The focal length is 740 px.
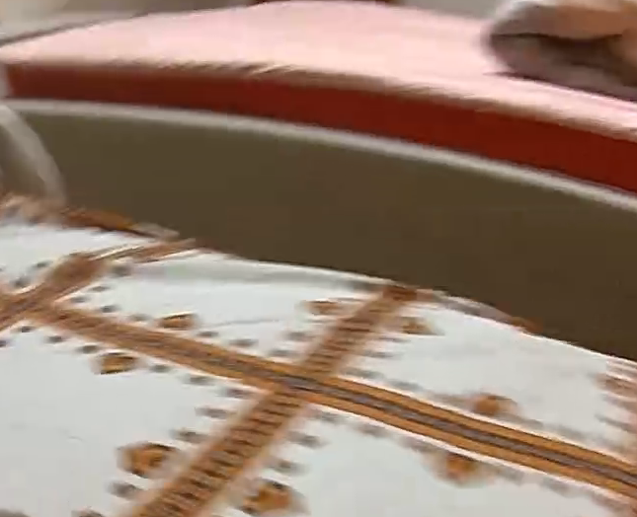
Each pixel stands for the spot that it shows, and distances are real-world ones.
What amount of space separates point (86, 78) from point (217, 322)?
0.961m

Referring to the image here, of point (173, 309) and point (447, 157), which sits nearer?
point (173, 309)

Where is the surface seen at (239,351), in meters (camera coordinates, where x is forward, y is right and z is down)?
(0.430, -0.046, 0.055)

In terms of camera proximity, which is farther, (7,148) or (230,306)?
(7,148)

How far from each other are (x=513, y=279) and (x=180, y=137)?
0.554 metres

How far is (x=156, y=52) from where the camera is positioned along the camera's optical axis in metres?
1.269

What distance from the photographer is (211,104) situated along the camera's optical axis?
1.189 m

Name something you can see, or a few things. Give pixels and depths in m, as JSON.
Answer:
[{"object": "white bedspread", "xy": [331, 448], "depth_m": 0.348}]

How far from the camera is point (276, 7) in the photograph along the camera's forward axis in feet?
7.042

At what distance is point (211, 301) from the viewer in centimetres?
48.8

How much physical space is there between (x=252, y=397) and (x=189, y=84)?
90.5 centimetres

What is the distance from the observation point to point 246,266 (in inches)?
21.11

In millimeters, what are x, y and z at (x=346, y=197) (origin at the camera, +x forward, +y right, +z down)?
(1074, 42, -88)

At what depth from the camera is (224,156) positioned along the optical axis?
3.726 feet

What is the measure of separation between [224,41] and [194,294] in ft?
3.214

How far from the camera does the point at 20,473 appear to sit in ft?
1.017

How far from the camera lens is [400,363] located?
16.87 inches

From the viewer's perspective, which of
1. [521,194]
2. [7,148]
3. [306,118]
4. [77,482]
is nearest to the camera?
[77,482]
